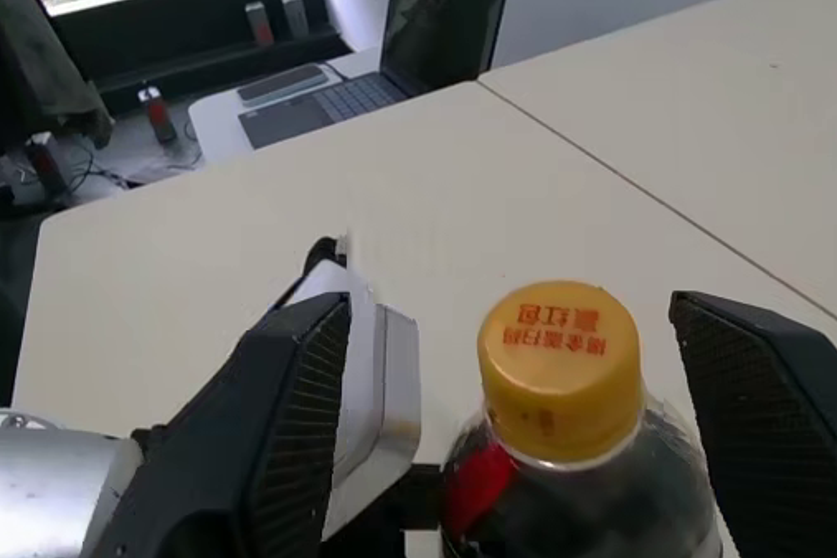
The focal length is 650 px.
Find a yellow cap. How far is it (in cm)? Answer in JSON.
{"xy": [560, 365], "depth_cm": 10.4}
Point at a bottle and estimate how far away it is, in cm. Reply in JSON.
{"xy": [576, 507], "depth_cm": 12.1}
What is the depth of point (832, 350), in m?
0.076
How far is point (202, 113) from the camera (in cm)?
104.7
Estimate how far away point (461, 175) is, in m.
0.468
